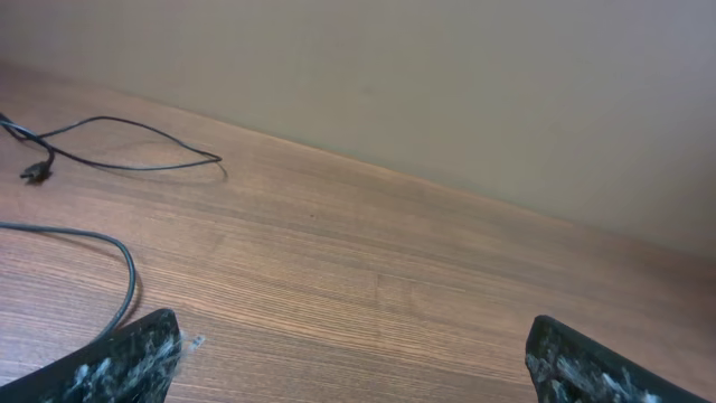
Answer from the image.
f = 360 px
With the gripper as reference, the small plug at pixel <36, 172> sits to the left.
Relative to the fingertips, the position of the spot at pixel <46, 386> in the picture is lower.
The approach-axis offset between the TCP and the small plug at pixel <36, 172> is 25.9 cm.
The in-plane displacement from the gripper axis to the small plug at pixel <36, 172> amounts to 31.8 cm to the left and 5.7 cm down.
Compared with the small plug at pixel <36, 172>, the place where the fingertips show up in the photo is lower.
